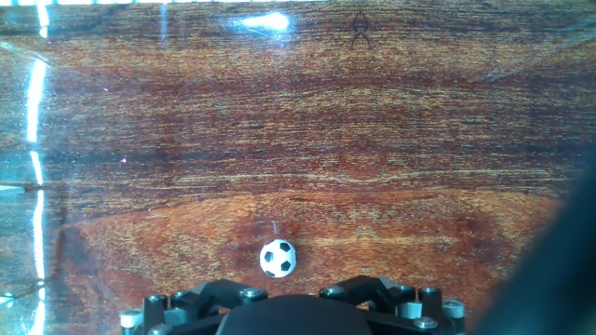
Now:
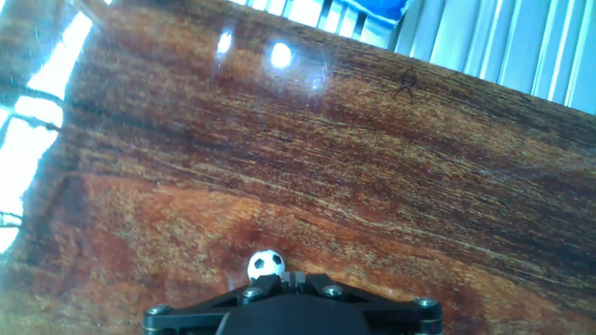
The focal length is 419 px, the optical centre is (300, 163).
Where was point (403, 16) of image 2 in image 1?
out of view
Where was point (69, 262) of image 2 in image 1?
[94, 309]
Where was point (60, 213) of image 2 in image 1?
[69, 267]
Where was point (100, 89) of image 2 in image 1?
[61, 137]
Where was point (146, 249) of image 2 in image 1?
[161, 275]
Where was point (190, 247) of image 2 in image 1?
[201, 259]
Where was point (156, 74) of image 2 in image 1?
[109, 104]
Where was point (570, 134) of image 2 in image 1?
[541, 26]
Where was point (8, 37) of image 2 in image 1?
out of view
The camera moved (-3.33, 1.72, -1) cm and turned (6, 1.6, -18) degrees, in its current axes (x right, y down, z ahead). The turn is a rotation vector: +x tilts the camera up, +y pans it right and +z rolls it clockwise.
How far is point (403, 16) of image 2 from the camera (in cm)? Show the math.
Match in image 1: out of view, so can't triangulate
Depth by eye ≈ 44.4 cm
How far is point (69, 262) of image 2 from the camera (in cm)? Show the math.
Match in image 1: (94, 309)
Lens distortion: small
Corrected for the turn = (94, 309) rotated by (-6, -1.6, 18) degrees = (28, 284)
Disparity in x = 28 - 69 = -41 px
Pixels from centre = 28 - 300 = -272 px
Depth = (focal length × move right - pixels from centre × move ahead) / disparity = (419 × (-3.33) - (-272) × (-1)) / (-41) = (-1395.27 - 272) / (-41) = -1667.27 / (-41) = 40.7 cm
